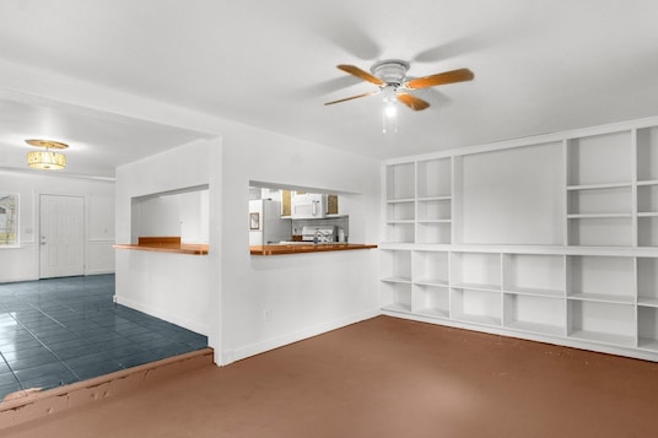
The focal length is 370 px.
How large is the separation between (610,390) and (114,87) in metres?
4.46

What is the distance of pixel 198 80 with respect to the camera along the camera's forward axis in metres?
2.67

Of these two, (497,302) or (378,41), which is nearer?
(378,41)

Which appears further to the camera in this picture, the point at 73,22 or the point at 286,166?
the point at 286,166

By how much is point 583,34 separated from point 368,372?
114 inches

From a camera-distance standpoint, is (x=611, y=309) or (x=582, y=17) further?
(x=611, y=309)

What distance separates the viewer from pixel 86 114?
2.88 metres

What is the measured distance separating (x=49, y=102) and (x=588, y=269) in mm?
5204

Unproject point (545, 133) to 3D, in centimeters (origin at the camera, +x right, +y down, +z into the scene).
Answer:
(243, -96, 413)

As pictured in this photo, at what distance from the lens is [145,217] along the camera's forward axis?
592 centimetres

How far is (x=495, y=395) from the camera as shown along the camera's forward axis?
9.23 feet

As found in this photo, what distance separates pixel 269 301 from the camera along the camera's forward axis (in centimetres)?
394

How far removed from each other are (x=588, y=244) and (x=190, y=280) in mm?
4557

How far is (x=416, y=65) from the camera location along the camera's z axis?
242cm

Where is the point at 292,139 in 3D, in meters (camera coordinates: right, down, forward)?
(-0.41, -0.91, 4.24)

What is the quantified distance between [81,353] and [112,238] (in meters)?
6.66

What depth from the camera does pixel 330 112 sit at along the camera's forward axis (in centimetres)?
339

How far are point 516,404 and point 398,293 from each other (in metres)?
2.99

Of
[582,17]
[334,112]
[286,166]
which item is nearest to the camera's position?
[582,17]

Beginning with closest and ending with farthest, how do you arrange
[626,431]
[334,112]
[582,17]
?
[582,17], [626,431], [334,112]

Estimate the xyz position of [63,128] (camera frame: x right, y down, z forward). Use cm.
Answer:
(-275, -94, 389)

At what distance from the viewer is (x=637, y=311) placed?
3673mm

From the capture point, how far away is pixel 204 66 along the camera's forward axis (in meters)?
2.45
